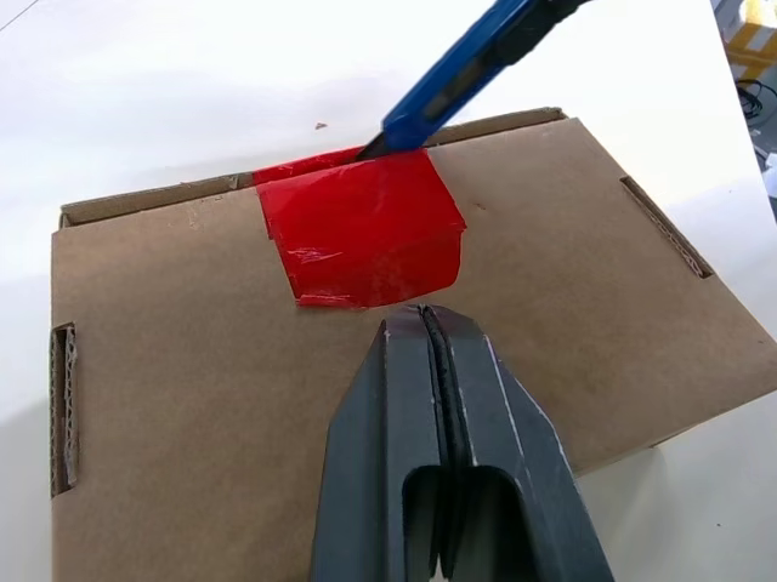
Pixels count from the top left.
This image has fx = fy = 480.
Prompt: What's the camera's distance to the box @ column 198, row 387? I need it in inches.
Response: 3.8 in

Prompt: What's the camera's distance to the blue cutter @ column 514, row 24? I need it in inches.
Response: 4.1 in

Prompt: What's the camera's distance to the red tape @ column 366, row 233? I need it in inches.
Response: 4.8 in

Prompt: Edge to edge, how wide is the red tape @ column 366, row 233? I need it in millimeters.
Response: 47 mm

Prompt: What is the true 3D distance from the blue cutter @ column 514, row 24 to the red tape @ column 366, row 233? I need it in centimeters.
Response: 5.8 cm

